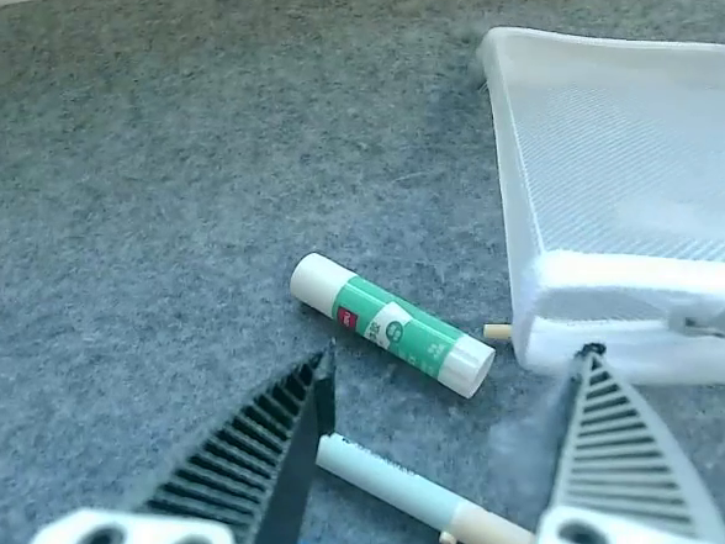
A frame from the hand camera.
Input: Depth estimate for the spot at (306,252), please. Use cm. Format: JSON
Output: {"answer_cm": 24.8}
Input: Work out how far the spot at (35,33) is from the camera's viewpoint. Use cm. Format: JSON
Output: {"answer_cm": 37.7}
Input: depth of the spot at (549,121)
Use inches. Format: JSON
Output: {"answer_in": 10.8}
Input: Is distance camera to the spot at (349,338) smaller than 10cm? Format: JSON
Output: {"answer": false}
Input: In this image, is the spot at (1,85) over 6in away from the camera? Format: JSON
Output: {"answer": true}
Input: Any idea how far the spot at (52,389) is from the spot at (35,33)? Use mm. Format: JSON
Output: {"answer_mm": 281}
